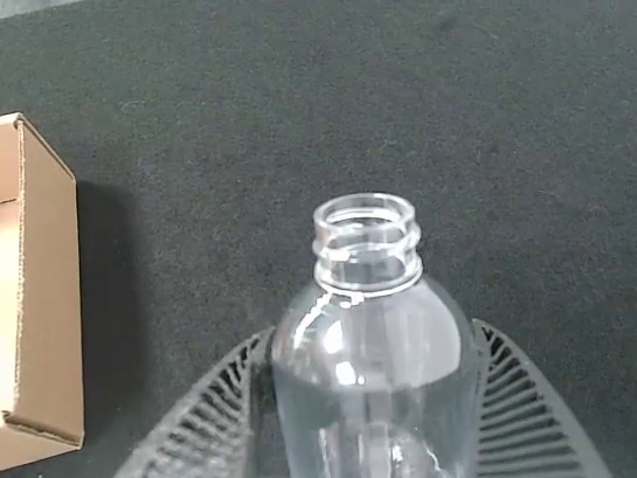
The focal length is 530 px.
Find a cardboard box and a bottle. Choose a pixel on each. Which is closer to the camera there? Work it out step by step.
Cardboard box: at (40, 283), depth ≈ 22.6 cm
Bottle: at (375, 355), depth ≈ 12.2 cm
Depths: 12.2 < 22.6
Answer: bottle
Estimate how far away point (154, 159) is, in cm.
30.4
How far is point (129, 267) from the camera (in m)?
0.272
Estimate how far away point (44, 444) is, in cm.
21.4
